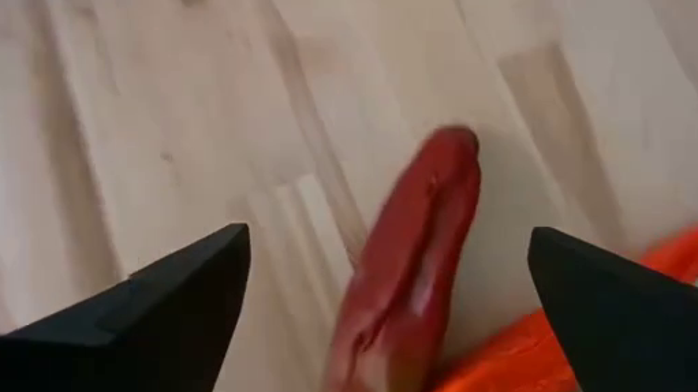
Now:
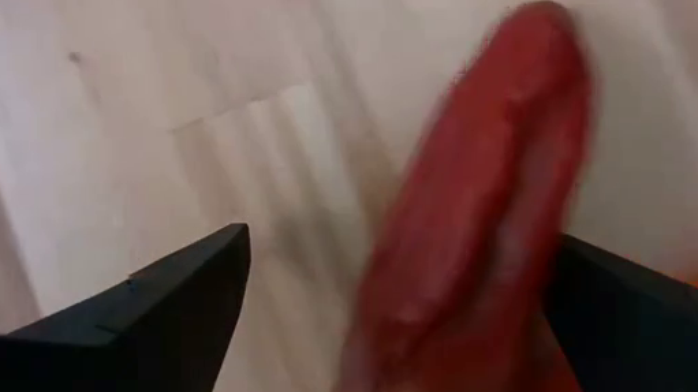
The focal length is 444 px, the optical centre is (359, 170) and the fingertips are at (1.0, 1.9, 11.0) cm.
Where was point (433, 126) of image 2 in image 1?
[388, 201]
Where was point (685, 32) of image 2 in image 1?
[544, 141]
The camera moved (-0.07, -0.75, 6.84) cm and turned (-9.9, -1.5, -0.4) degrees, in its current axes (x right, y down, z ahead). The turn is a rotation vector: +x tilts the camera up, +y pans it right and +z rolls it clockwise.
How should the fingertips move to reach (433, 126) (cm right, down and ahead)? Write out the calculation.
Same point in image 1: (388, 201)
Lens distortion: small
Corrected for the turn = (388, 201) rotated by (9.9, 1.5, 0.4) degrees = (400, 124)
Parallax in x = 400 − 433 = -33 px
Pixels from centre = 400 − 359 = 41 px
Depth = (focal length × move right − pixels from centre × move ahead) / parallax = (444 × (-0.07) − 41 × 6.84) / (-33) = (-31.08 − 280.44) / (-33) = -311.52 / (-33) = 9.4 cm
Right of the camera = (x − centre x) × depth / focal length = (433 − 359) × 9.4 / 444 = 1.6 cm
Down from the camera = (y − centre y) × depth / focal length = (126 − 170) × 9.4 / 444 = -0.9 cm
From the fingertips = (right, down, depth) − fingertips = (1.6, -0.9, 9.4) − (1.0, 1.9, 11.0) = (0.6, -2.8, -1.6) cm
If I closed now, would that point be between the fingertips? no
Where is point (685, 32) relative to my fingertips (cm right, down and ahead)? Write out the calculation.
Same point in image 1: (544, 141)
Lens distortion: small
Corrected for the turn = (544, 141) rotated by (9.9, 1.5, 0.4) degrees = (563, 63)
Parallax in x = 563 − 685 = -122 px
Pixels from centre = 563 − 359 = 204 px
Depth = (focal length × move right − pixels from centre × move ahead) / parallax = (444 × (-0.07) − 204 × 6.84) / (-122) = (-31.08 − 1395.36) / (-122) = -1426.44 / (-122) = 11.7 cm
Right of the camera = (x − centre x) × depth / focal length = (685 − 359) × 11.7 / 444 = 8.6 cm
Down from the camera = (y − centre y) × depth / focal length = (32 − 170) × 11.7 / 444 = -3.6 cm
From the fingertips = (right, down, depth) − fingertips = (8.6, -3.6, 11.7) − (1.0, 1.9, 11.0) = (7.6, -5.5, 0.7) cm
If I closed now, would that point be between the fingertips? no
